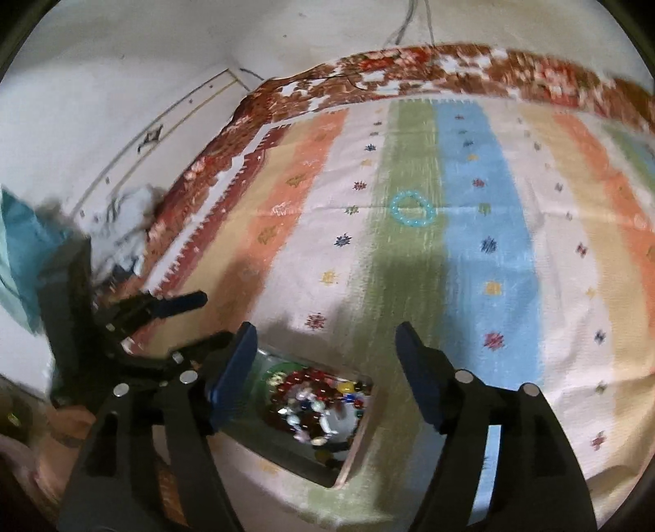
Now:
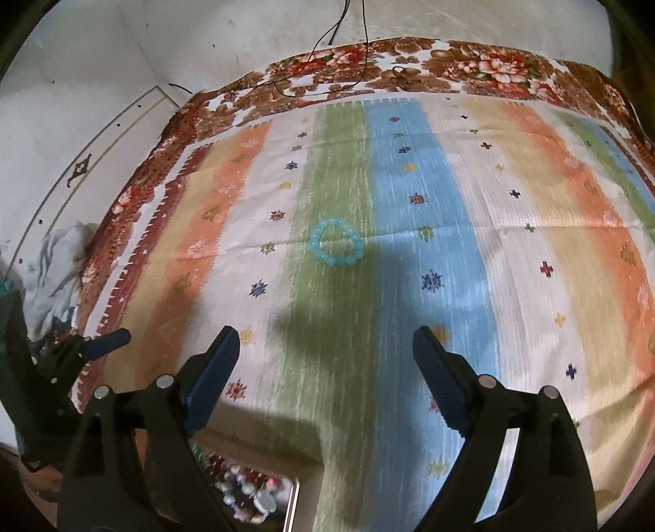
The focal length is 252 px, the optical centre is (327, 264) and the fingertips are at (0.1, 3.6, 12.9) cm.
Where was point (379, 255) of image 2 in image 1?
[447, 222]
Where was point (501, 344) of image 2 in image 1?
[542, 302]
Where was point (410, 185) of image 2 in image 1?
[473, 171]
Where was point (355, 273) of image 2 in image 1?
[427, 234]
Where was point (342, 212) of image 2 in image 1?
[416, 187]
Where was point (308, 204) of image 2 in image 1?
[386, 179]
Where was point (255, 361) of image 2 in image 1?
[336, 298]
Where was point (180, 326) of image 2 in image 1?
[263, 268]
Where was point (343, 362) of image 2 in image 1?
[414, 302]
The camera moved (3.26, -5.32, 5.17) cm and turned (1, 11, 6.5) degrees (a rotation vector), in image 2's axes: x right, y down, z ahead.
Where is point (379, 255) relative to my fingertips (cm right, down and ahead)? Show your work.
Match in image 1: (447, 222)
Lens distortion: too large to triangulate
Estimated depth ≈ 26.9 cm
Right of the camera = (x − centre x) × depth / focal length = (379 − 327) × 26.9 / 252 = 5.6 cm
Down from the camera = (y − centre y) × depth / focal length = (255 − 264) × 26.9 / 252 = -1.0 cm
From the fingertips = (right, down, depth) − fingertips = (5.6, -1.0, 26.9) − (0.1, 3.6, 12.9) = (5.5, -4.6, 14.0) cm
Would the fingertips close on that exact spot? no
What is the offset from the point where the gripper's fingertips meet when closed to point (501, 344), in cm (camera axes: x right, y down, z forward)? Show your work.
Match in image 1: (542, 302)
Lens distortion: too large to triangulate
Estimated depth ≈ 18.0 cm
Right of the camera ≈ 15.8 cm
Down from the camera ≈ 7.2 cm
From the fingertips = (right, down, depth) − fingertips = (15.8, 7.2, 18.0) − (0.1, 3.6, 12.9) = (15.7, 3.6, 5.1) cm
Would the fingertips close on that exact spot? no
